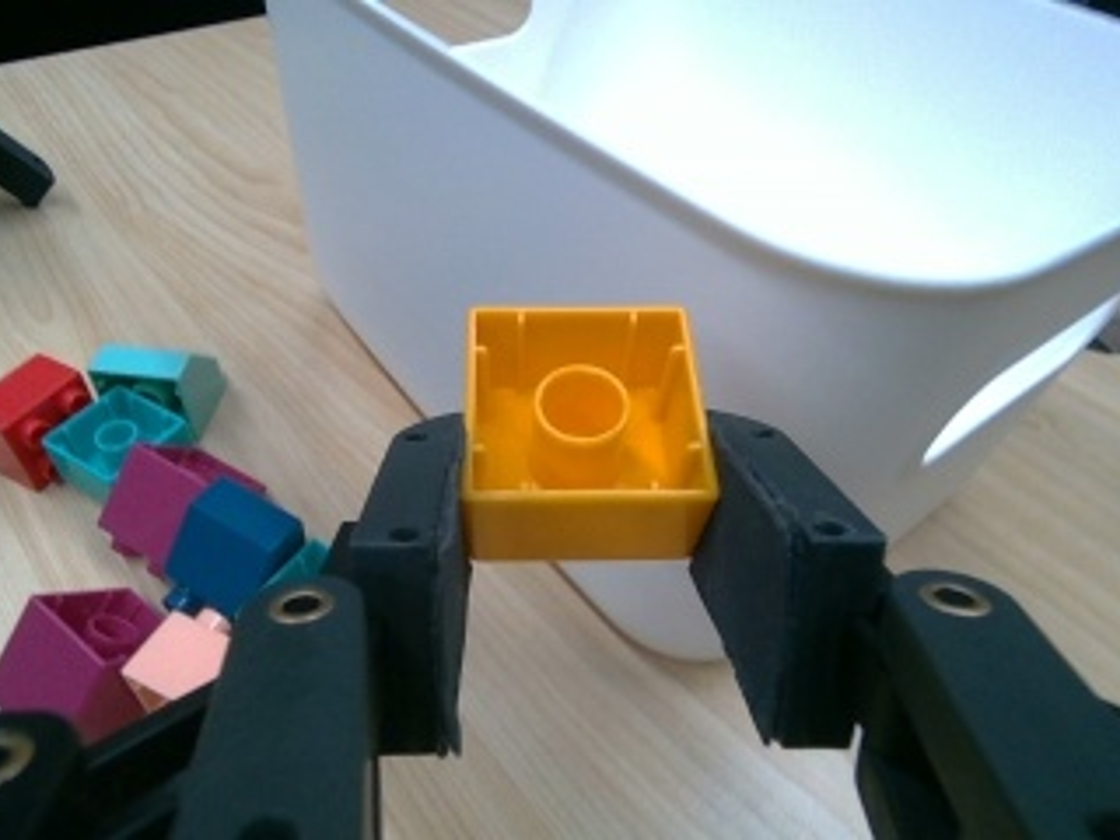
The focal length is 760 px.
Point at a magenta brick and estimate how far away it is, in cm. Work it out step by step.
Location: (169, 474)
Edges: (112, 542), (212, 460)
Span in the image = sqrt((212 - 112)^2 + (542 - 460)^2) = 129 px
Actual span: about 3.9 cm
Distance = focal length * actual span / span in the image = 760 * 3.9 / 129 = 23.0 cm
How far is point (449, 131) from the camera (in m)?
0.174
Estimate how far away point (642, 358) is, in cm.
11.8
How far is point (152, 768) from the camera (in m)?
0.062
